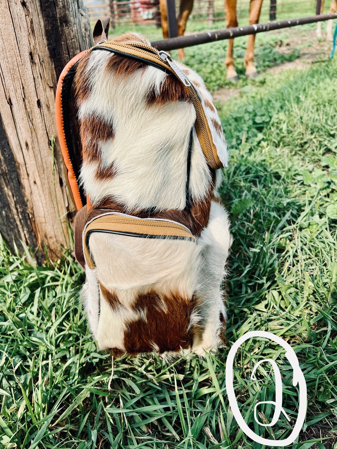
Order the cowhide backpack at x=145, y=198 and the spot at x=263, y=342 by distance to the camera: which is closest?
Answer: the cowhide backpack at x=145, y=198
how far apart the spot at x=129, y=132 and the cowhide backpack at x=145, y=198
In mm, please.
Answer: approx. 87 millimetres
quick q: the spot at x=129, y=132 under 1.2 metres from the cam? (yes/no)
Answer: yes
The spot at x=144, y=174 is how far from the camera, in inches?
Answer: approx. 23.4 inches
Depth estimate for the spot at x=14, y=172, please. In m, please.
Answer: approx. 0.764 metres
